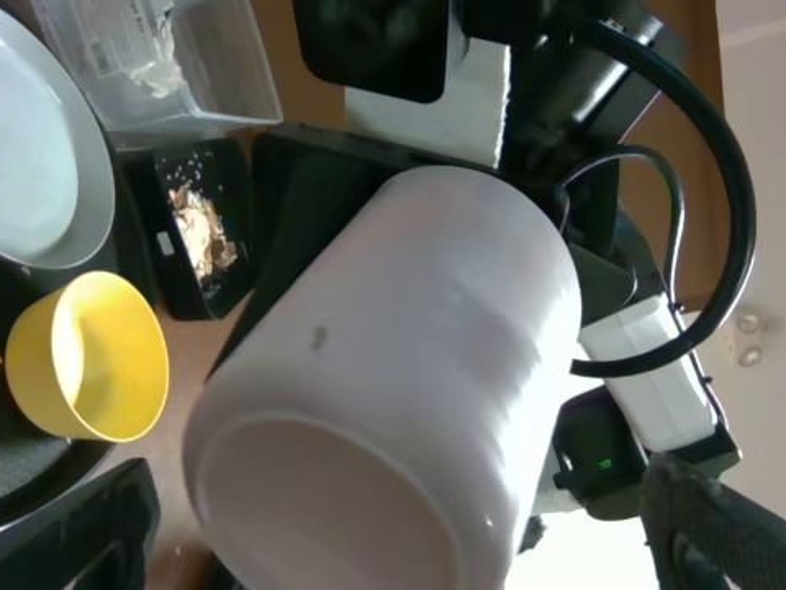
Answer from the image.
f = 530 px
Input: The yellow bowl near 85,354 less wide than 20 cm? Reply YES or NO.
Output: YES
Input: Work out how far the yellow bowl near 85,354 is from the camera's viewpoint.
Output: 40 cm
